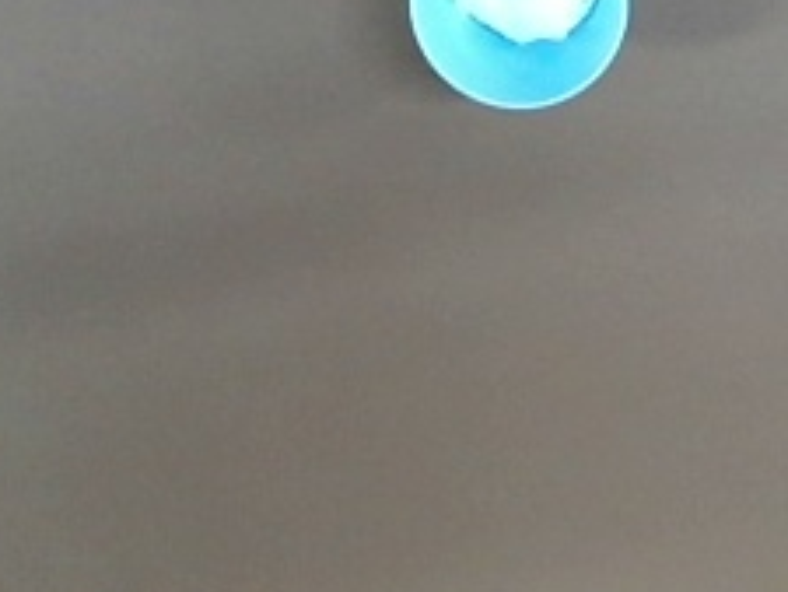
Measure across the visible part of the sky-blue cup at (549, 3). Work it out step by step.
True size ~ 8.6 cm
Edges: (411, 3), (628, 3)
Size in pixels = 628 - 411 = 217 px
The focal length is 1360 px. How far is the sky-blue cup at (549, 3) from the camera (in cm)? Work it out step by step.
Depth = focal length * true size / size in pixels = 1360 * 8.6 / 217 = 53.9 cm
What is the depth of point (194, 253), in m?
0.592
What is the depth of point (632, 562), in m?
0.642
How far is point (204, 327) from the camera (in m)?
0.603
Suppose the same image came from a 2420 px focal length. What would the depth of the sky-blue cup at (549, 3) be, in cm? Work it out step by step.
Depth = focal length * true size / size in pixels = 2420 * 8.6 / 217 = 95.9 cm
